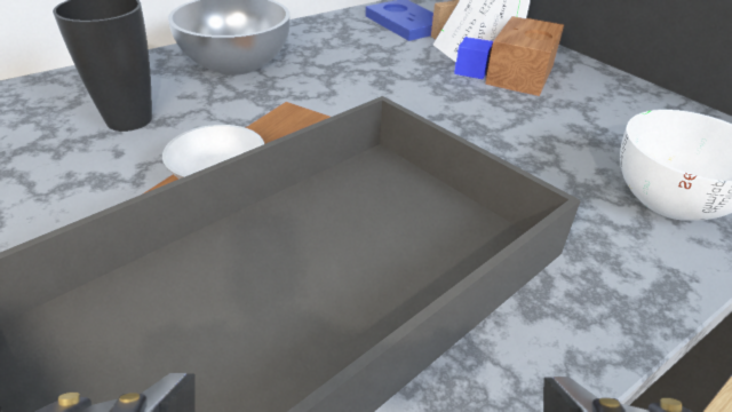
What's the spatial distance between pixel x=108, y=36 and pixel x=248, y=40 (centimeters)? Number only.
15.1
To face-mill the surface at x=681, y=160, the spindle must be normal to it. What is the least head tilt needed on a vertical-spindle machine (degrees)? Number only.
55
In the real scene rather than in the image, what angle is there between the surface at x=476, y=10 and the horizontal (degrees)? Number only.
59
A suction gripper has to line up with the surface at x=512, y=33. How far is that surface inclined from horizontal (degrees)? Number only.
0
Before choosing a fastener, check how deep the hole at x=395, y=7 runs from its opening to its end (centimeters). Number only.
0.5
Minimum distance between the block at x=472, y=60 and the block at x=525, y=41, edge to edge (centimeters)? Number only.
0.6
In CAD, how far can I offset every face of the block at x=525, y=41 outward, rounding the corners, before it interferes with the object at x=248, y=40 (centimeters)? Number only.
23.1
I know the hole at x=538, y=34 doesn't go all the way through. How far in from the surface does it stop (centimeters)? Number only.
0.4
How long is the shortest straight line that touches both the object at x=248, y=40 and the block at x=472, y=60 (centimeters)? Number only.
19.7
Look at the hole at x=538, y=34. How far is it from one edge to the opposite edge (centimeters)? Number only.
3.2
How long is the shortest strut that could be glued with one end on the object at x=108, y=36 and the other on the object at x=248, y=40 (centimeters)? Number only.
6.0
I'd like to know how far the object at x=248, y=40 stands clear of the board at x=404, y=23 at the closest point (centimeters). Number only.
16.6
